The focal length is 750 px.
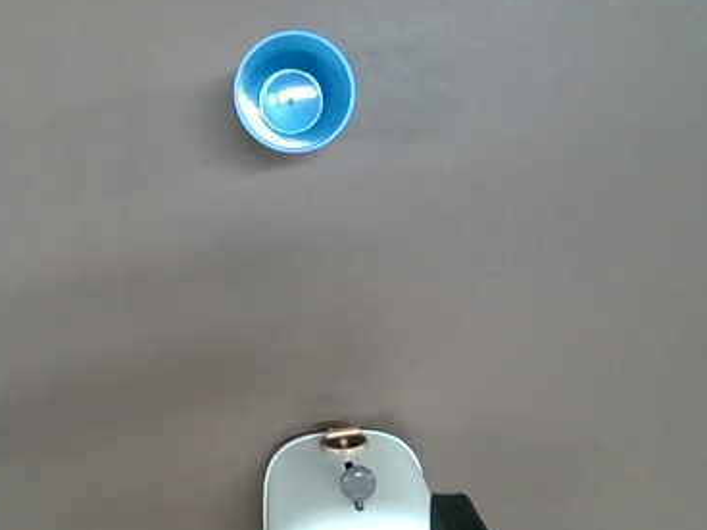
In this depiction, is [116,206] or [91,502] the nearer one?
[116,206]

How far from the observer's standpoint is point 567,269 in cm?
65.2

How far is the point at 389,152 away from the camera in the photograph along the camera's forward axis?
0.622 metres

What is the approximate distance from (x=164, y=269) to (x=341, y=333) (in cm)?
16.0

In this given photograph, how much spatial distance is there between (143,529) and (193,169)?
1.064 ft

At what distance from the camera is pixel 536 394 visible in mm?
667

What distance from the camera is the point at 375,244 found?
0.633 m

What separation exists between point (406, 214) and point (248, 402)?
211 mm

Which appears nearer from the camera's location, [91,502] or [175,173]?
[175,173]

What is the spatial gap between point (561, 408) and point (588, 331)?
0.071 meters

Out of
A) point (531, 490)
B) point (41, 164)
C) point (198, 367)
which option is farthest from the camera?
point (531, 490)

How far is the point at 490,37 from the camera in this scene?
615 millimetres

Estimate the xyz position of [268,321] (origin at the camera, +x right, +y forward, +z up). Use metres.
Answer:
(-0.074, 0.634, -0.048)

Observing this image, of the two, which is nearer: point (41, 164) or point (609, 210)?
point (41, 164)

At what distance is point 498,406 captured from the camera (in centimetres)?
66.6

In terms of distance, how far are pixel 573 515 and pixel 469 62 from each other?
40.5 centimetres

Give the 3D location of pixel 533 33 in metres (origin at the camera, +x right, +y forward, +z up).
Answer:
(0.144, 0.618, 0.188)

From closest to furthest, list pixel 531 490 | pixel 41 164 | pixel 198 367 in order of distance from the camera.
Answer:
pixel 41 164
pixel 198 367
pixel 531 490

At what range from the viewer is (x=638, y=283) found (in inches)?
25.97

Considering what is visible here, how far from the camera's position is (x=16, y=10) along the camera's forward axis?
572 mm

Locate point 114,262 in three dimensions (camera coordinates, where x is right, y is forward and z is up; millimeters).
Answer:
(-203, 613, 2)

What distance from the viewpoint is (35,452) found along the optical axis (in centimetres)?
63.2

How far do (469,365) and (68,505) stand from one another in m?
0.376
